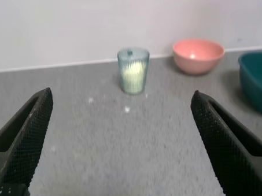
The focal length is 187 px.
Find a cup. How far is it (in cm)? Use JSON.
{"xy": [132, 70], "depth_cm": 48.3}
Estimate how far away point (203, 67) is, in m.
0.532
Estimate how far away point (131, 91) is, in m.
0.529
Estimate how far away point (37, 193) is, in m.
0.340
